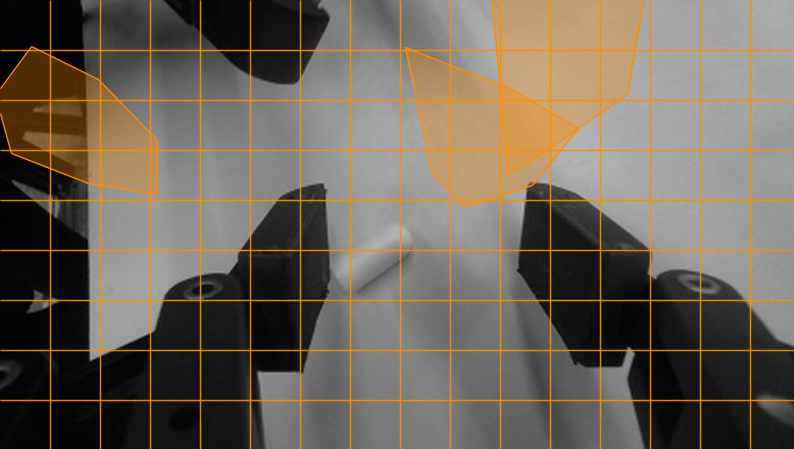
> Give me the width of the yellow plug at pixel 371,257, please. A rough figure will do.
about 0.01 meters
